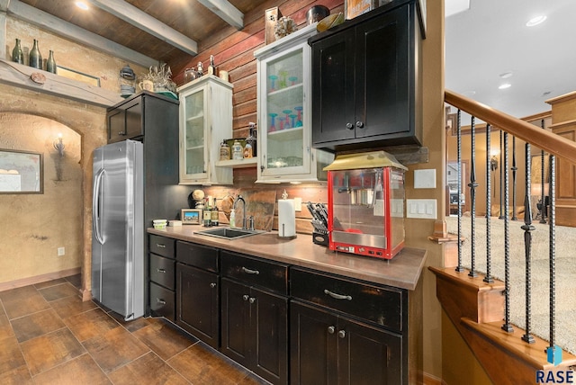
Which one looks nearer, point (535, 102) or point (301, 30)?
point (301, 30)

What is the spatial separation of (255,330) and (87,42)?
378 centimetres

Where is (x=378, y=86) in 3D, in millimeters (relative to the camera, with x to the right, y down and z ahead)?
(537, -628, 1407)

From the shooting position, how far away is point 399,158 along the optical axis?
172cm

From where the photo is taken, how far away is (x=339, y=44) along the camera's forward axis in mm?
1546

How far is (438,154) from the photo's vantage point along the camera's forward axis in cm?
159

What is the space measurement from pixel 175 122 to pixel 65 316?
2357 millimetres

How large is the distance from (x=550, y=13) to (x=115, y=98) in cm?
488

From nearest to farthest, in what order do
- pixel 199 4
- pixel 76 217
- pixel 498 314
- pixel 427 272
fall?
pixel 498 314
pixel 427 272
pixel 199 4
pixel 76 217

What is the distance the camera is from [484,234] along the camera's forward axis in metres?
1.92

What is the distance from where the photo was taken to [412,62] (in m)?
1.31

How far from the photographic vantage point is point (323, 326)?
1292mm

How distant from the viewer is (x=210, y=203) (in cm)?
292

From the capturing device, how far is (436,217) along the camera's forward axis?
5.22 ft

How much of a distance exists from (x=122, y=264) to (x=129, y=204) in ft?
2.02

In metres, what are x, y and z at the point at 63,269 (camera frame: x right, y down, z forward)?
(-3.47, 1.19, 3.66)

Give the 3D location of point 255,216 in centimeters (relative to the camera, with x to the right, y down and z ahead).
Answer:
(-34, 25, 245)

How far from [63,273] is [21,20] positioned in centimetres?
336

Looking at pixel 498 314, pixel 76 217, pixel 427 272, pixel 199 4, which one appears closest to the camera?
pixel 498 314

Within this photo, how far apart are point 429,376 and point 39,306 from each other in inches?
155

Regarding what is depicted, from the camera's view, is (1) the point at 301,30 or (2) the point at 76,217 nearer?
(1) the point at 301,30

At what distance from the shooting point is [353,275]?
46.8 inches

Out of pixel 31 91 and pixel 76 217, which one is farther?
pixel 76 217
